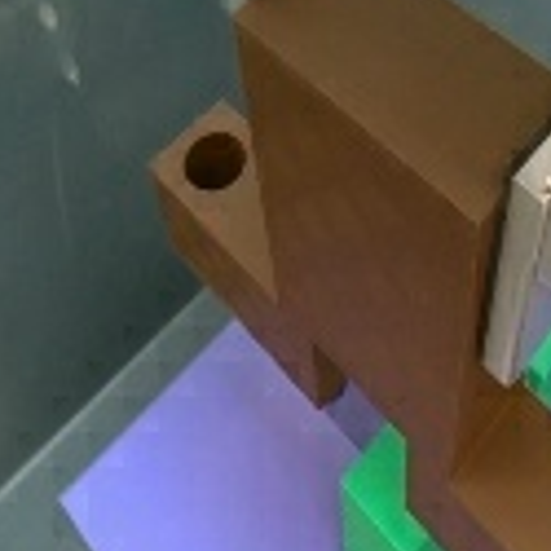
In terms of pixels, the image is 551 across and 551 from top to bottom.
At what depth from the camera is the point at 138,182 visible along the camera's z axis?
361mm

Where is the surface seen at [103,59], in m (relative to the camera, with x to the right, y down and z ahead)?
(-0.077, -0.073, 0.333)

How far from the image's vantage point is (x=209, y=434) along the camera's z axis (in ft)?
0.963

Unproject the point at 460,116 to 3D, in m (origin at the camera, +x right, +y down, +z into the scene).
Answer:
(0.031, -0.020, 0.116)

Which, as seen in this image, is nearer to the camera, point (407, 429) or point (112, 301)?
point (407, 429)

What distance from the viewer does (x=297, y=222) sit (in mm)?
155

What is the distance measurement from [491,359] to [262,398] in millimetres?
180

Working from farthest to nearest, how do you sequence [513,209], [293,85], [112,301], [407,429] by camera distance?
[112,301], [407,429], [293,85], [513,209]

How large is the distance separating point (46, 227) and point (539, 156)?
0.895 feet

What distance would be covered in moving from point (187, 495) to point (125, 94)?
15.0 centimetres

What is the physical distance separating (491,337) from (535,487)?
4.8cm

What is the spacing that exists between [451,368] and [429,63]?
4.3 cm

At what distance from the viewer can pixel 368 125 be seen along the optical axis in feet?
0.387

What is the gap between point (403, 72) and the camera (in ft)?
0.404

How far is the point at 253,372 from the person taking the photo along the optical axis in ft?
1.004

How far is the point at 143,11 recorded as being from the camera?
13.31 inches

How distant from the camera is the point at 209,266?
0.224 m

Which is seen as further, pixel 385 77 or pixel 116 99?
pixel 116 99

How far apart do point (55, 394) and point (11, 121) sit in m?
0.105

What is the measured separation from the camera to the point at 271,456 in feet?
0.936

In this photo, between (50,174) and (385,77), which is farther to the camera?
(50,174)

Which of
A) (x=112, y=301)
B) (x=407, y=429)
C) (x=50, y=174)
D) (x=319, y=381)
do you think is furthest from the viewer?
(x=112, y=301)

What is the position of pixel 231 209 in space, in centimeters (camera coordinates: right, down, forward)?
(-1.3, -1.5, 21.3)
